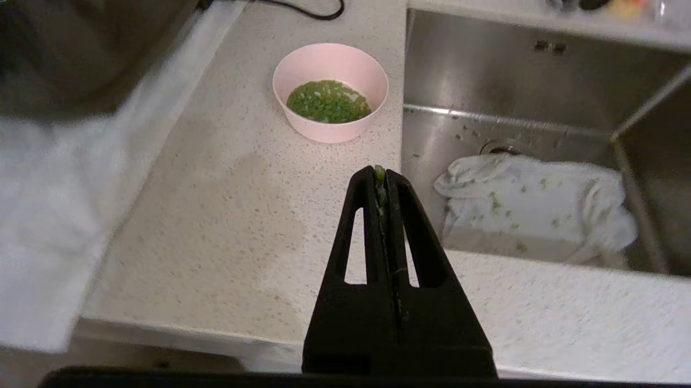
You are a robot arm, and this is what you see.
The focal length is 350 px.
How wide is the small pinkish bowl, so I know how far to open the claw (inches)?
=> 4.6in
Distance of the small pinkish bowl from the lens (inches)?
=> 13.2in
